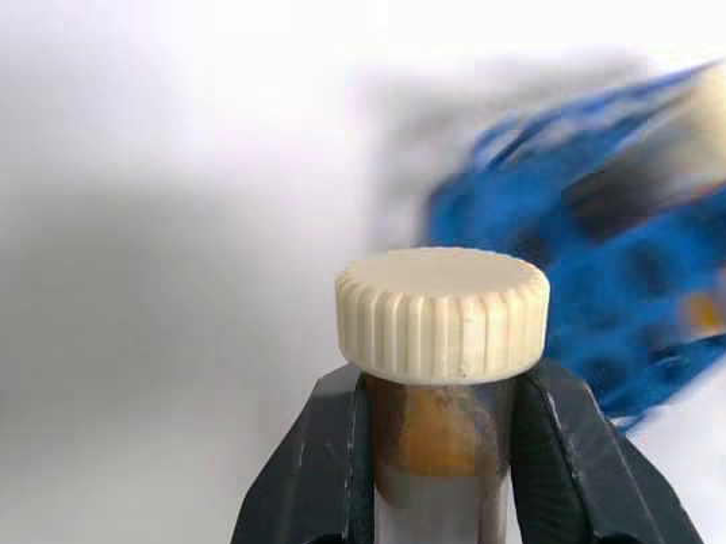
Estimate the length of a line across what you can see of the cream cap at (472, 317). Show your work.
Actual size ≈ 3.1 cm
Edge pixels: (337, 317), (546, 317)
Size in the image = 546 − 337 = 209 px
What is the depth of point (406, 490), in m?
0.082
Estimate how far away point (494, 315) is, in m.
0.071
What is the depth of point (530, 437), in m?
0.077
